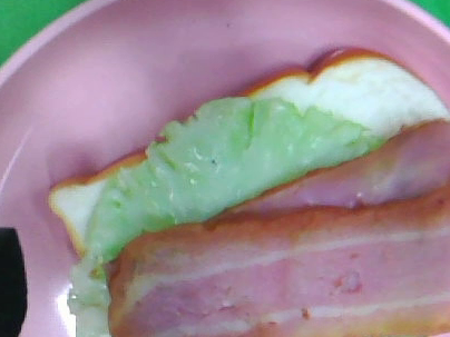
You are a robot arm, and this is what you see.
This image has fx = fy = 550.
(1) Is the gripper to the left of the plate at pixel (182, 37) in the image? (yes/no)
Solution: no
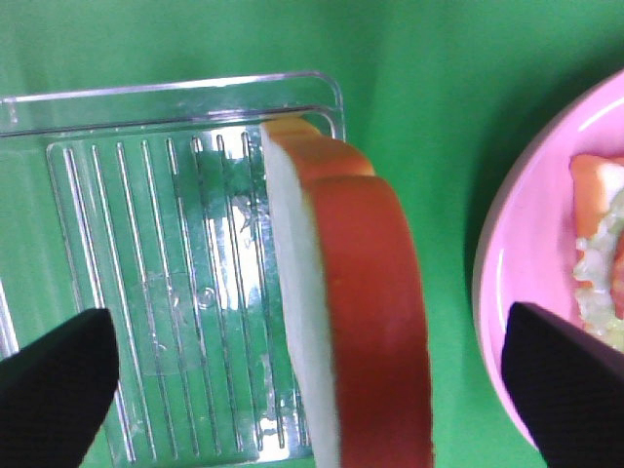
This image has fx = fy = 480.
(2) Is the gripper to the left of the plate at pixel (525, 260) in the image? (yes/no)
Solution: yes
